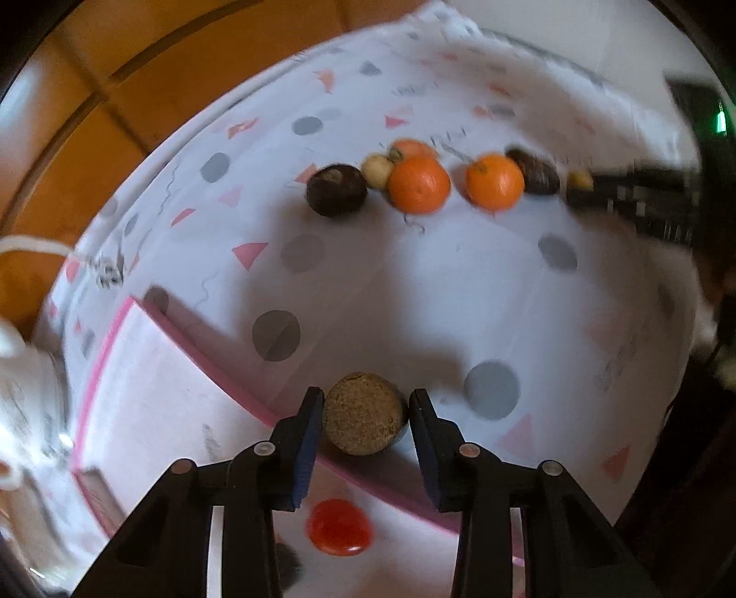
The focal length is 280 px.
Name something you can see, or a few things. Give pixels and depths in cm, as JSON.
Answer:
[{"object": "red fruit", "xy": [339, 527], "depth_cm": 9.7}, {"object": "pink-rimmed white box", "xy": [152, 368], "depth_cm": 16.0}]

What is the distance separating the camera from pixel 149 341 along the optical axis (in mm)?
166

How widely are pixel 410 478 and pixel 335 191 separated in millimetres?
171

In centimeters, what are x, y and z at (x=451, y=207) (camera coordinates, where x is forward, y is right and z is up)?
(17.4, 5.8, 7.6)

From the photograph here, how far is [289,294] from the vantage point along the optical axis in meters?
0.16

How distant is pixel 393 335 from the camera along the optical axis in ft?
0.48

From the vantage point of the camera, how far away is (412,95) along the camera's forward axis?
0.24 m

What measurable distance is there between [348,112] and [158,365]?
290mm

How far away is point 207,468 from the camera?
0.07 m

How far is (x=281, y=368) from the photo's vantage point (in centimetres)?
14.8

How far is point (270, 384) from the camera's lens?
14.6cm

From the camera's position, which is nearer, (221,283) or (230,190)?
(221,283)

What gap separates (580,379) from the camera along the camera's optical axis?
12.3 cm

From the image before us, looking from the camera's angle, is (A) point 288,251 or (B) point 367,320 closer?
(B) point 367,320

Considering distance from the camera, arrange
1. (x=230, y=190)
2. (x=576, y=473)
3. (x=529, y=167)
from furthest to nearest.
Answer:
(x=230, y=190) → (x=529, y=167) → (x=576, y=473)

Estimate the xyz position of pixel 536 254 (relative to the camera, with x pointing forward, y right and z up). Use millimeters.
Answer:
(153, 109, 42)

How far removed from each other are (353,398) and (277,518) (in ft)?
0.28

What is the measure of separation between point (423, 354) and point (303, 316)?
6.9 centimetres
